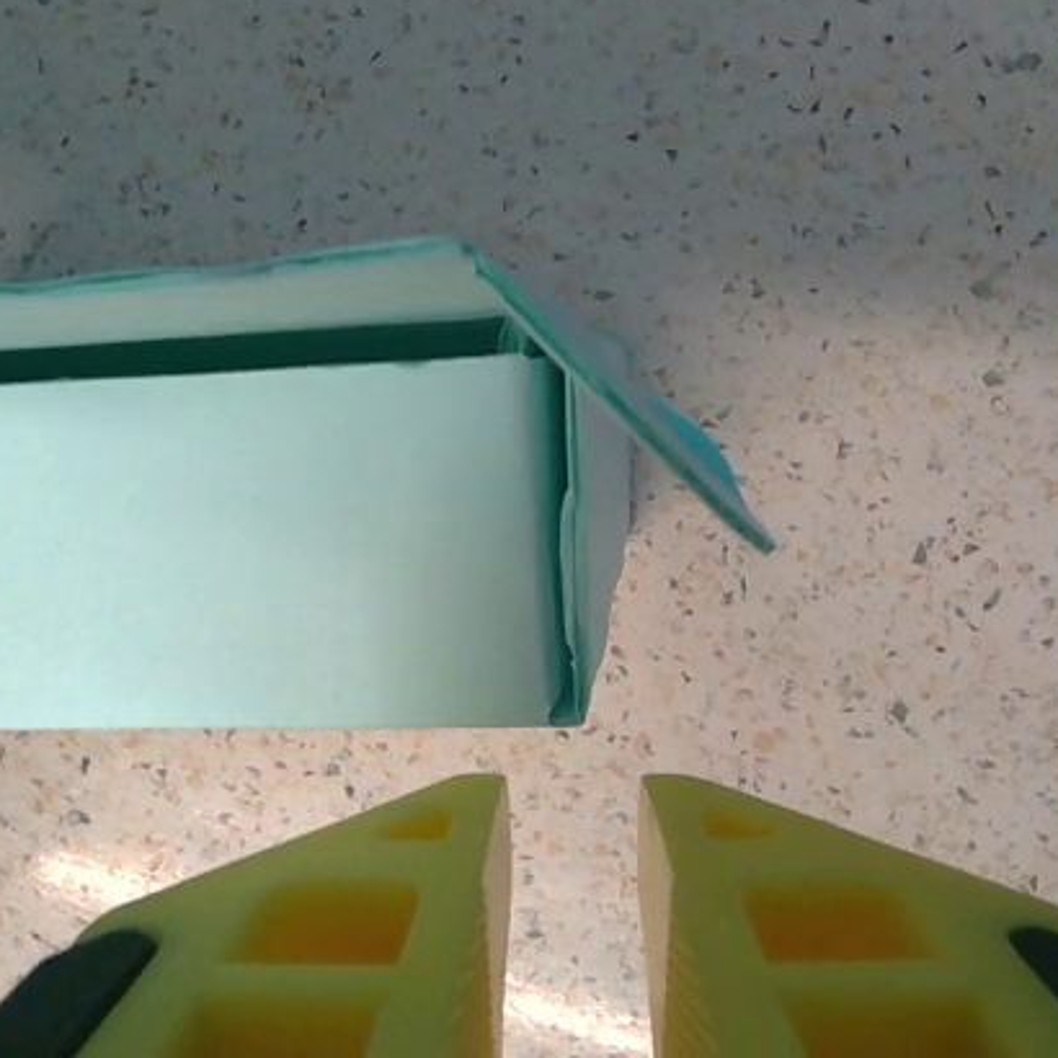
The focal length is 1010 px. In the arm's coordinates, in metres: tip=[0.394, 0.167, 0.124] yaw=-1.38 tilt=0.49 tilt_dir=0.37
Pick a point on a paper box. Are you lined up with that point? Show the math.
Paper box: at (305, 491)
Where the gripper would land: (625, 632)
Gap right in the picture ~ -0.026 m
Gap up in the picture ~ 0.032 m
Picture right, in the arm's axes = (cos(yaw), sin(yaw)) = (cos(-1.38), sin(-1.38)) = (0.190, -0.982)
Picture up, in the arm's axes = (-sin(yaw), cos(yaw)) = (0.982, 0.190)
Move = gap right * picture right + gap up * picture up = -0.026 * (0.190, -0.982) + 0.032 * (0.982, 0.190) = (0.026, 0.032) m
New position = tip + move = (0.394, 0.167) + (0.026, 0.032) = (0.420, 0.199) m
Length of the move = sqrt(0.026**2 + 0.032**2) = 0.041 m
Lined up (within 0.02 m)? 0.041 >= 0.02, so no
